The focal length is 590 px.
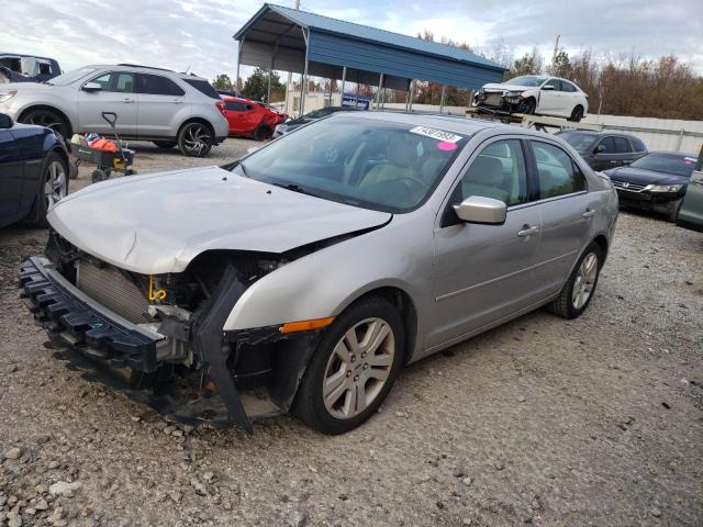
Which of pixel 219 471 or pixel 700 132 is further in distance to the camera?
pixel 700 132

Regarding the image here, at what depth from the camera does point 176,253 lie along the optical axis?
8.35ft

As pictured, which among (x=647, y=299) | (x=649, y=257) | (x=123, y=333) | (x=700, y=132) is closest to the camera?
(x=123, y=333)

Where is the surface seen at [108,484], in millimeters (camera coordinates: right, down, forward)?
(-1021, 929, 2480)

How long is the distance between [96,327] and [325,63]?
21.7 metres

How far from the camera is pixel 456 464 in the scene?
117 inches

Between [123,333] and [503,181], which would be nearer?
[123,333]

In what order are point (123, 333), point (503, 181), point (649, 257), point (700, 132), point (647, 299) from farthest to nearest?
point (700, 132) → point (649, 257) → point (647, 299) → point (503, 181) → point (123, 333)

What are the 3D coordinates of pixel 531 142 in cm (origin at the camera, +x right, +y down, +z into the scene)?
(136, -92, 446)

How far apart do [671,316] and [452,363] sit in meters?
3.10

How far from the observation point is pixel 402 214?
3.29 metres

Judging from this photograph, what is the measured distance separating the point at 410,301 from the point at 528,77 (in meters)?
18.8

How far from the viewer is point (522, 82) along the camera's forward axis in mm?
19688

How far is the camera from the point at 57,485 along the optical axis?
2.43 metres

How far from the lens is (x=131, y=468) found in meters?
2.60

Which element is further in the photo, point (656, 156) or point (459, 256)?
point (656, 156)

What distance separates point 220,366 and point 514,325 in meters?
3.28

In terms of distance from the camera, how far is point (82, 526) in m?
2.25

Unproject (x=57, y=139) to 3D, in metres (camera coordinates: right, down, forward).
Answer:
(-3.01, -1.27, 6.05)

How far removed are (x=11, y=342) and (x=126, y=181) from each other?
3.97 ft

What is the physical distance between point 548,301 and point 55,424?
3.76 metres

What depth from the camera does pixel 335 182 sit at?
3.61 m

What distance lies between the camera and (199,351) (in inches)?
97.0
